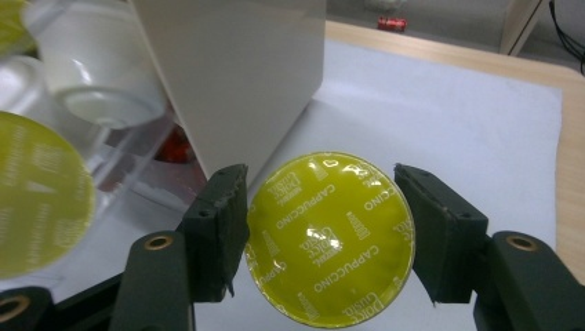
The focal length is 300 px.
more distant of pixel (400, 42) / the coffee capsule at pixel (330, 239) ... pixel (400, 42)
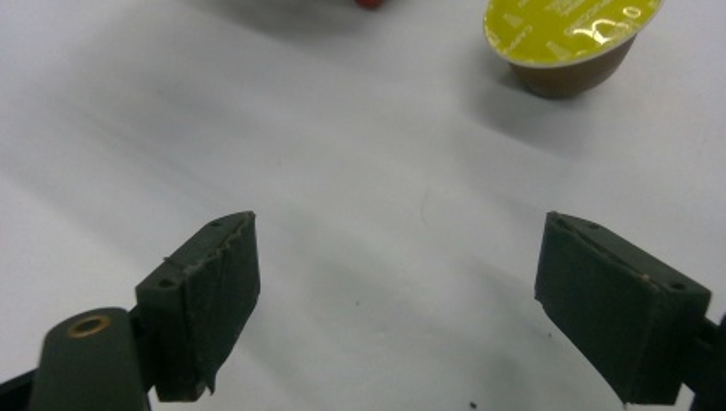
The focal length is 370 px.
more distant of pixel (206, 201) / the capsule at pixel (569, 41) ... pixel (206, 201)
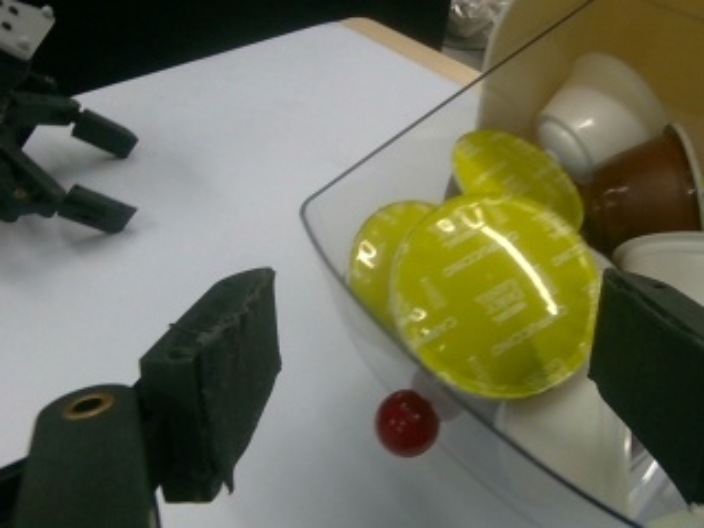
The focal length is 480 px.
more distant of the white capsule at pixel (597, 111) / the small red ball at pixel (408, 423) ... white capsule
